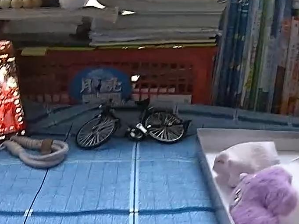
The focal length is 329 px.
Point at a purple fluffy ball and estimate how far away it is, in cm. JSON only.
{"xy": [264, 196], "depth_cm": 28.1}
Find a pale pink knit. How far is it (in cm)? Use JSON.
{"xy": [246, 158], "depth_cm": 34.8}
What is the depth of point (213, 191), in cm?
33.0
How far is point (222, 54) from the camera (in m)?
0.54
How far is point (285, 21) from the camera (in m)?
0.55
